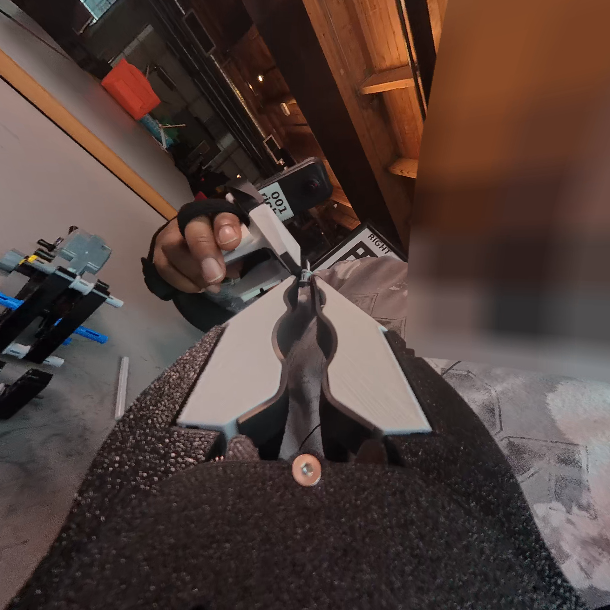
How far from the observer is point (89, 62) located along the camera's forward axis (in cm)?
260.5

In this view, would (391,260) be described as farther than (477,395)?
Yes

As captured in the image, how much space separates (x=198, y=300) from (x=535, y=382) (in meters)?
0.38

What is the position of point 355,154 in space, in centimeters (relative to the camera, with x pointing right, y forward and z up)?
(79.3, 397.7, 233.8)

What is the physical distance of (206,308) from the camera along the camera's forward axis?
0.36 metres

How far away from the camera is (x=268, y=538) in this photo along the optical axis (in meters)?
0.04

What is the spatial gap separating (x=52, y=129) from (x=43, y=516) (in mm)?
584

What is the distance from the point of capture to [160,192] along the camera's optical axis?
1.951 feet

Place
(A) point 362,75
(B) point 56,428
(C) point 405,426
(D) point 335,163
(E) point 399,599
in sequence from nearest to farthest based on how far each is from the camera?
(E) point 399,599 → (C) point 405,426 → (B) point 56,428 → (A) point 362,75 → (D) point 335,163

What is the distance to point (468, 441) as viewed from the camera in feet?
0.20

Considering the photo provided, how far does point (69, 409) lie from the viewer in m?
0.14

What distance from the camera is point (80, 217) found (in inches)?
11.92

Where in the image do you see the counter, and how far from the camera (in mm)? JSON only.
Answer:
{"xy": [66, 204], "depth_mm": 296}

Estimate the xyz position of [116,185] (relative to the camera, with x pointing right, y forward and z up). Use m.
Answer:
(-0.359, 0.489, 0.228)

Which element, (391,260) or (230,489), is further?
(391,260)

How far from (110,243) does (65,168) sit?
0.16m

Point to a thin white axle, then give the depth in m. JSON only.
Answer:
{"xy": [121, 386], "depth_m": 0.179}

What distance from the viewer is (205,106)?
480.7cm

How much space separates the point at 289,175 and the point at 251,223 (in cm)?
10.2
